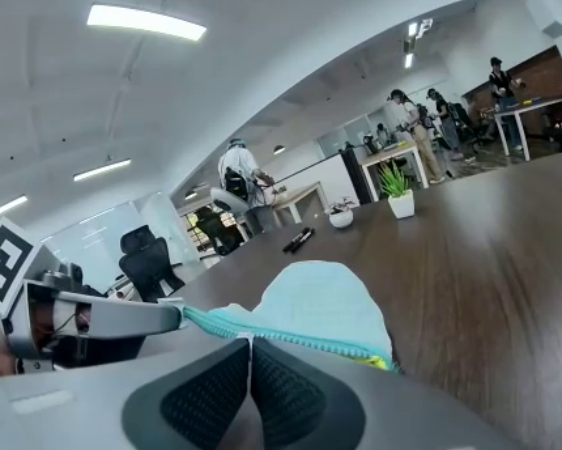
Which is farther from the spot the photo was taken from, the spot at (400,264) or the spot at (268,192)?
The spot at (268,192).
Which sits further from the lens, the spot at (143,165) or the spot at (424,147)?
The spot at (143,165).
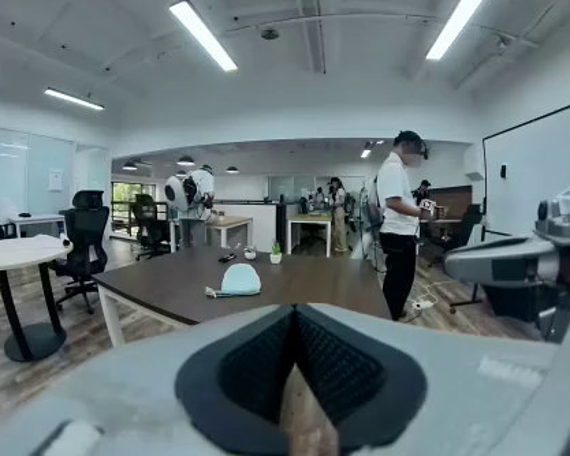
Which is farther from the spot the photo was taken from, the spot at (223,79) or the pouch located at (241,280)?
The spot at (223,79).
Which sits further from the lens, the spot at (306,176) or the spot at (219,105)?
The spot at (306,176).
